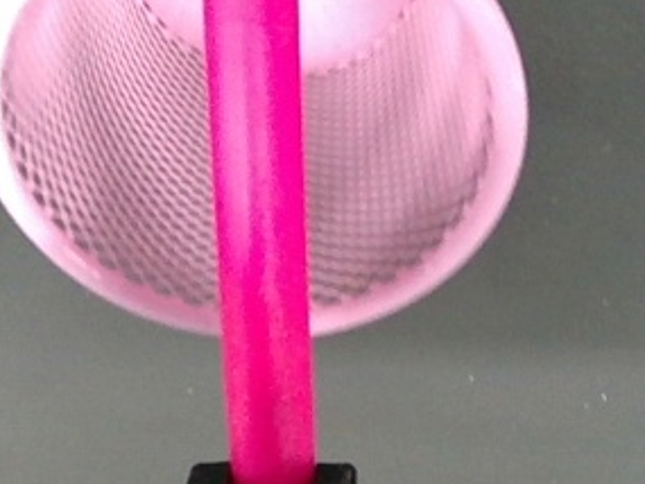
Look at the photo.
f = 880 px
Input: Quick one: the spot at pixel (116, 317) or the spot at pixel (19, 7), which is farther out from the camera?
1: the spot at pixel (116, 317)
2: the spot at pixel (19, 7)
Output: 1
Input: i need the depth for the spot at pixel (435, 46)
1: 39 cm
2: 19 cm
Output: 2
Input: distance the spot at pixel (202, 100) and the spot at pixel (634, 342)
1: 18 cm
2: 28 cm
Output: 1
Input: What depth does the camera see the spot at pixel (625, 7) at?
1: 16 cm
2: 11 cm
3: 33 cm
4: 23 cm
Output: 4
Input: depth from camera for the spot at pixel (634, 342)
1: 131 cm
2: 31 cm
3: 64 cm
Output: 2
Input: What's the depth of the spot at pixel (202, 100) in this frame?
1: 15 cm
2: 22 cm
3: 10 cm
Output: 2
Input: How far back from the lens is the spot at pixel (503, 369)?
1: 19 cm
2: 32 cm
3: 11 cm
4: 55 cm
Output: 2
